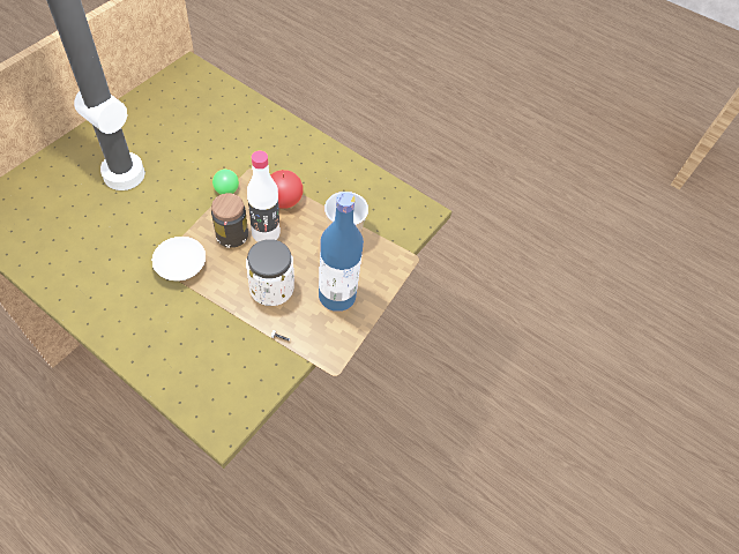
Compute the depth of the surface at (685, 440) in camera coordinates. Answer: The camera is 1.97 meters from the surface at (685, 440).
Looking at this photo, is the bottle @ (340, 257) or the ball @ (225, 181) farther from where the picture was taken? Answer: The ball lies farther out.
the jar @ (230, 221) further from lens than the surface at (438, 483)
True or false? Answer: False.
Can you see whether the surface at (667, 499) or the surface at (208, 94) is farther from the camera? Answer: I'd go with the surface at (667, 499).
How much distance separates the camera from the surface at (450, 449)? Answer: The depth is 1.89 meters.
Is the gap between the camera and the surface at (483, 350) smaller than 0.9 meters? True or false? Answer: False.
